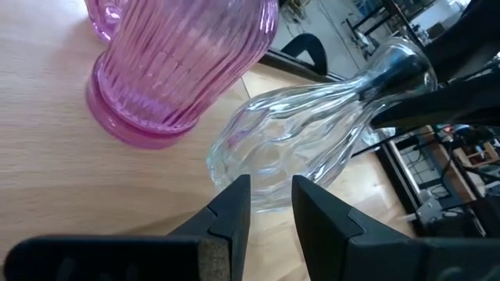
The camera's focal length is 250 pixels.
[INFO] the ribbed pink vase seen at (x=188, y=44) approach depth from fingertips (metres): 0.021
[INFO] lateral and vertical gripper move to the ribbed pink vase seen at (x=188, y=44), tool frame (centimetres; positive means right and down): [-3.7, -5.8]
